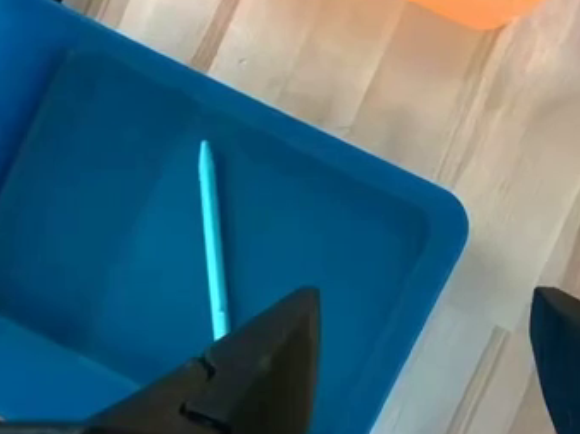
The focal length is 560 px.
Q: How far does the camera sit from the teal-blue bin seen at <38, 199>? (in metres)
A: ~0.350 metres
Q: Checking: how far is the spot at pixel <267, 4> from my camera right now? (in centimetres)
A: ~32.7 centimetres
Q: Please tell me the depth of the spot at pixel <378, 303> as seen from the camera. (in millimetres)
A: ~315 millimetres
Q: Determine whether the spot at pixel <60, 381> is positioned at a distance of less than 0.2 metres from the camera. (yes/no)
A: no
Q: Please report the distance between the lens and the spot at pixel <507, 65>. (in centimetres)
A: ~30.1 centimetres
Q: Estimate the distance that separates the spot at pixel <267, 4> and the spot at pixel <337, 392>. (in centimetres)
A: ~22.8 centimetres
